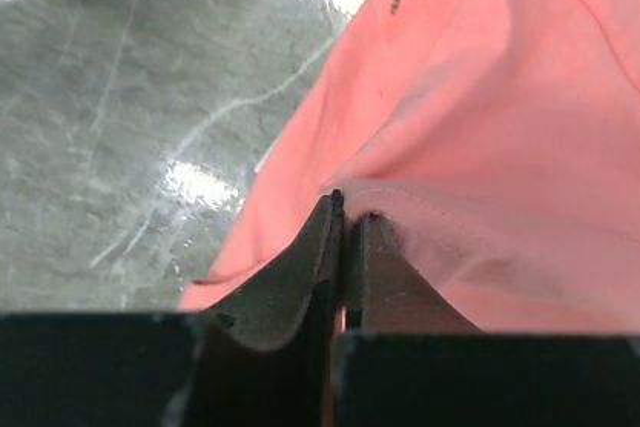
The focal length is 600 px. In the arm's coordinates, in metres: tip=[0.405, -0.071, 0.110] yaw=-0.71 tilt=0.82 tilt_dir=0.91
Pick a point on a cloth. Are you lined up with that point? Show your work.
Cloth: pixel (593, 155)
Where the gripper would land, going straight down: (378, 169)
Offset right in the picture ≈ 0.081 m
Offset up in the picture ≈ 0.007 m
Picture right, in the arm's axes = (cos(yaw), sin(yaw)) = (cos(-0.71), sin(-0.71)) = (0.758, -0.652)
Picture up, in the arm's axes = (-sin(yaw), cos(yaw)) = (0.652, 0.758)
Move = offset right * picture right + offset up * picture up = 0.081 * (0.758, -0.652) + 0.007 * (0.652, 0.758) = (0.066, -0.048) m
Goal = tip + move = (0.405, -0.071) + (0.066, -0.048) = (0.471, -0.119) m
Distance to move = sqrt(0.066^2 + (-0.048)^2) = 0.082 m
Lined up (within 0.02 m)? 0.082 >= 0.02, so no
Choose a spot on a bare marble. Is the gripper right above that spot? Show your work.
Bare marble: pixel (75, 152)
Where the gripper would land, going straight down: (378, 169)
Offset right in the picture ≈ -0.131 m
Offset up in the picture ≈ 0.005 m
Picture right, in the arm's axes = (cos(yaw), sin(yaw)) = (cos(-0.71), sin(-0.71)) = (0.758, -0.652)
Picture up, in the arm's axes = (-sin(yaw), cos(yaw)) = (0.652, 0.758)
Move = offset right * picture right + offset up * picture up = -0.131 * (0.758, -0.652) + 0.005 * (0.652, 0.758) = (-0.096, 0.089) m
Goal = tip + move = (0.405, -0.071) + (-0.096, 0.089) = (0.309, 0.018) m
Distance to move = sqrt((-0.096)^2 + 0.089^2) = 0.131 m
Lined up (within 0.02 m)? 0.131 >= 0.02, so no
